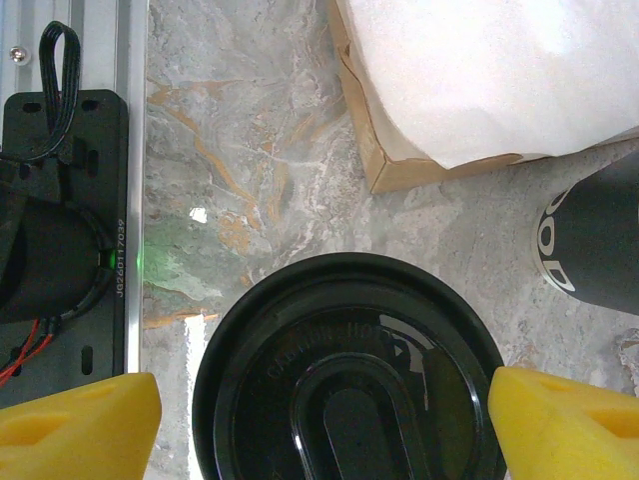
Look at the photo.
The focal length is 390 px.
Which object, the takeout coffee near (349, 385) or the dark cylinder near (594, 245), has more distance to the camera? the dark cylinder
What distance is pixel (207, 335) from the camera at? about 0.220 meters
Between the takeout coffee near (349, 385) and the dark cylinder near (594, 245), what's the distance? about 0.118 meters
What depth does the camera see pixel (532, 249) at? about 0.216 meters
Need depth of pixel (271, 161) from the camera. about 0.228 meters
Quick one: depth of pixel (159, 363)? about 0.220 meters
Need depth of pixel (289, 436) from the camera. about 0.110 meters
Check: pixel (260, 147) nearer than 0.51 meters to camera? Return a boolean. true
